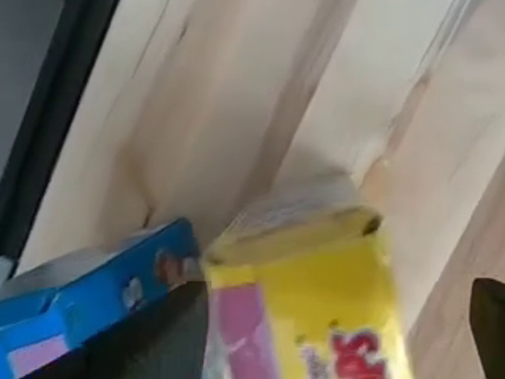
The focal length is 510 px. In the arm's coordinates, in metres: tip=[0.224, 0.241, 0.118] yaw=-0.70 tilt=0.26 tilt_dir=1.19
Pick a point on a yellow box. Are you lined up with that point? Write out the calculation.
Yellow box: pixel (319, 354)
Where the gripper would land: (344, 296)
Offset right in the image ≈ -0.005 m
Offset up in the image ≈ -0.014 m
Image right, in the arm's axes = (cos(yaw), sin(yaw)) = (cos(-0.70), sin(-0.70)) = (0.765, -0.644)
Image up, in the arm's axes = (-sin(yaw), cos(yaw)) = (0.644, 0.765)
Move = offset right * image right + offset up * image up = -0.005 * (0.765, -0.644) + (-0.014) * (0.644, 0.765) = (-0.013, -0.007) m
New position = tip + move = (0.224, 0.241) + (-0.013, -0.007) = (0.211, 0.234) m
Length of the move = sqrt((-0.013)^2 + (-0.007)^2) = 0.015 m
Lined up (within 0.02 m)? 0.015 < 0.02, so yes
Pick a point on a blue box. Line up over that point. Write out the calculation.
Blue box: pixel (52, 321)
Where the gripper would land: (344, 296)
Offset right in the image ≈ -0.068 m
Offset up in the image ≈ -0.008 m
Image right, in the arm's axes = (cos(yaw), sin(yaw)) = (cos(-0.70), sin(-0.70)) = (0.765, -0.644)
Image up, in the arm's axes = (-sin(yaw), cos(yaw)) = (0.644, 0.765)
Move = offset right * image right + offset up * image up = -0.068 * (0.765, -0.644) + (-0.008) * (0.644, 0.765) = (-0.057, 0.038) m
New position = tip + move = (0.224, 0.241) + (-0.057, 0.038) = (0.167, 0.279) m
Length of the move = sqrt((-0.057)^2 + 0.038^2) = 0.069 m
Already lined up (within 0.02 m)? 0.069 >= 0.02, so no
